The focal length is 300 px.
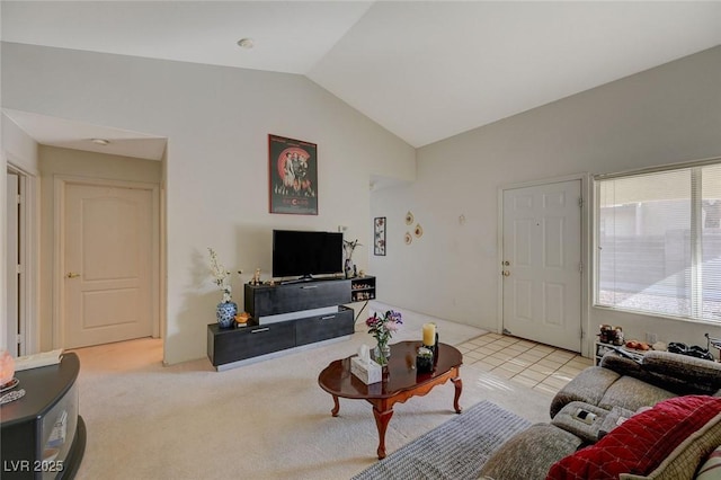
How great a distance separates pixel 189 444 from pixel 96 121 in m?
2.94

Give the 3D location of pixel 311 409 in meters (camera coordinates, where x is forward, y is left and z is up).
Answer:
(2.36, 0.38, -1.32)

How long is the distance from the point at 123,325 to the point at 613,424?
5.00m

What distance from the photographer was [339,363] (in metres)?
2.34

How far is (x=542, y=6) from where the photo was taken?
8.32ft

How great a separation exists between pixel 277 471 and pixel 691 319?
12.3ft

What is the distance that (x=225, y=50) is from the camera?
318cm

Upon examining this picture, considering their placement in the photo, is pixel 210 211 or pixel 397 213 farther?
pixel 397 213

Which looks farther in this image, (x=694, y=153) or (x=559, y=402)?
(x=694, y=153)

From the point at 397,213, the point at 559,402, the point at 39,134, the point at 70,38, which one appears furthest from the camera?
the point at 397,213

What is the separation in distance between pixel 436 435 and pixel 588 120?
363cm

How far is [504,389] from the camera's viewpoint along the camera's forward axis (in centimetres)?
269

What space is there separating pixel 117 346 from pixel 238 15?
13.1ft

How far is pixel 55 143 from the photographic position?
3363 mm

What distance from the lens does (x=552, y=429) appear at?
4.53 feet

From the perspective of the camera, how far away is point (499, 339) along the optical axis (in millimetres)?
4027

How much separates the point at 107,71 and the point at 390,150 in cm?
363

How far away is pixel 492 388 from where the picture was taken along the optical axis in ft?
8.89

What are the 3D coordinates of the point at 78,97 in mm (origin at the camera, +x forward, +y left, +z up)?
(2764, 2571, 1298)

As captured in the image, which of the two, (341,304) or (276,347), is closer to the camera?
(276,347)

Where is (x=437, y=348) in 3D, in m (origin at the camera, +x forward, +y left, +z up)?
(2.51, -0.64, -0.90)

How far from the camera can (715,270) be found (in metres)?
2.70

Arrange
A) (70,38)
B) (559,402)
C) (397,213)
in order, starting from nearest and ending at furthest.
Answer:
(559,402), (70,38), (397,213)
